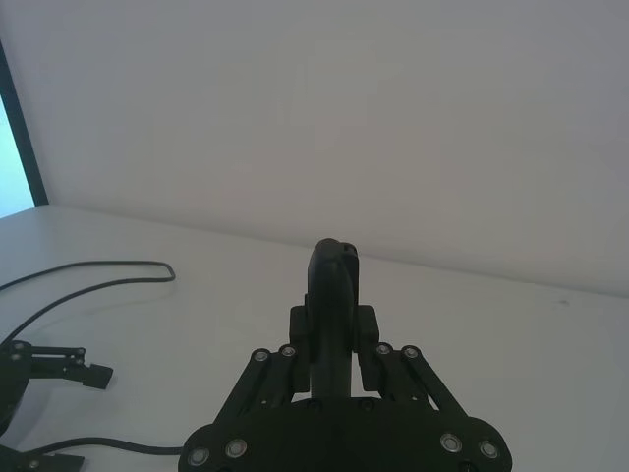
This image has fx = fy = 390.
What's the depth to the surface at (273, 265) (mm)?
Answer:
~558 mm.
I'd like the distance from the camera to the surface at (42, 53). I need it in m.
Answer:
~0.64 m.
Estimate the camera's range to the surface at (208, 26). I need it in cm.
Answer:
~54 cm.
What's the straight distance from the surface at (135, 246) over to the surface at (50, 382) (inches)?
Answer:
~11 in.
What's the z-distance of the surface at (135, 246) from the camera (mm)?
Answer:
~595 mm.
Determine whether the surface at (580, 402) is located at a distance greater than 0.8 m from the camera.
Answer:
No.
